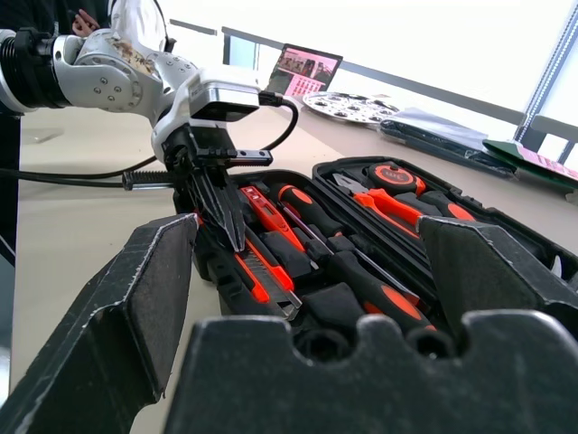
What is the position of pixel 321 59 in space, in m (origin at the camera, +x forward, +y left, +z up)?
(1.007, -0.103, 0.439)

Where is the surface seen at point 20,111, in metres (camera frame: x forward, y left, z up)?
(0.305, 0.230, 0.089)

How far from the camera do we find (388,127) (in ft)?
1.964

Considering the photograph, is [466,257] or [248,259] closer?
[466,257]

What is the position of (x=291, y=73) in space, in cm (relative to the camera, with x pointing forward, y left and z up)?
(111.6, -1.8, 44.1)

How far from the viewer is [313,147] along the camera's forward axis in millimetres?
526

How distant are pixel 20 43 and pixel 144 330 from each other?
0.317 metres

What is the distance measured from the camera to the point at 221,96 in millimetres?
233

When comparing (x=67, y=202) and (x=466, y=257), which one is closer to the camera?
(x=466, y=257)

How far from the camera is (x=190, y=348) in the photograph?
0.048 meters

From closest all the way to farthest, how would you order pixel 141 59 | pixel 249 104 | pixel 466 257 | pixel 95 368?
pixel 95 368 < pixel 466 257 < pixel 249 104 < pixel 141 59

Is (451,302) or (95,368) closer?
(95,368)

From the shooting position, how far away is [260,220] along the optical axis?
309 mm

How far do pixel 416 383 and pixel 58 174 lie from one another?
0.401 metres

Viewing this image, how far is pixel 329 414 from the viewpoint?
39mm

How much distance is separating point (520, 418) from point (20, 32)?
1.247ft

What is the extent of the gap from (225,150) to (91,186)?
169 mm

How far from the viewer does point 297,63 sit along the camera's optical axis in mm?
1085

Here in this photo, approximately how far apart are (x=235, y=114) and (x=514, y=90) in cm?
80.9

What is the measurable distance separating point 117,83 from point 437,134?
47.2 cm

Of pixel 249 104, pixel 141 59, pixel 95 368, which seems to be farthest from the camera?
pixel 141 59

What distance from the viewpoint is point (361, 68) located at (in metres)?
1.047

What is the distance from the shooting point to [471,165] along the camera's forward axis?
54.7cm
